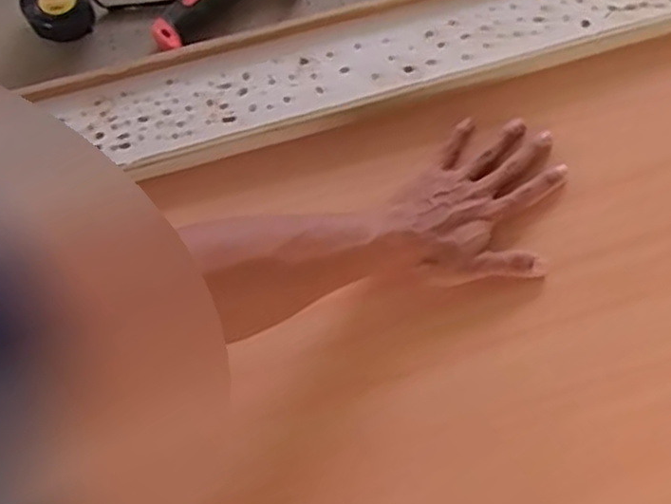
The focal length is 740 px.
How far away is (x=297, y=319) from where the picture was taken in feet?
2.056

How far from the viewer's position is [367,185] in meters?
0.690

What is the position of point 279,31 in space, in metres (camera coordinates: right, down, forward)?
(-0.054, -0.212, 0.702)

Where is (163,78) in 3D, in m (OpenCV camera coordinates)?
(-0.161, -0.163, 0.690)

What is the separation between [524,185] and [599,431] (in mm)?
218

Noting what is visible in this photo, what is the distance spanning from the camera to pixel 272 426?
61.5 cm

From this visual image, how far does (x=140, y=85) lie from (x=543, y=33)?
394mm

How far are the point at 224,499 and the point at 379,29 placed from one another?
0.445m

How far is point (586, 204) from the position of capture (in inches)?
26.31

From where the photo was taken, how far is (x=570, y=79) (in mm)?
706

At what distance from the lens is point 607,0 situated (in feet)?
2.366

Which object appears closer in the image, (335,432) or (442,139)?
(335,432)

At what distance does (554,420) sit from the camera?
0.614 m

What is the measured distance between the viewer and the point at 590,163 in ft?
2.240

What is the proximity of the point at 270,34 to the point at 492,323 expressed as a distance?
13.41 inches

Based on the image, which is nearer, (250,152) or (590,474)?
(590,474)

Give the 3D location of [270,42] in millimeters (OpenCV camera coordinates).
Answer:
(-62, -202, 703)

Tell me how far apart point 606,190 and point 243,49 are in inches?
14.42

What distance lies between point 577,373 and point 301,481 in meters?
0.245

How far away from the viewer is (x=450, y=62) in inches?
27.72
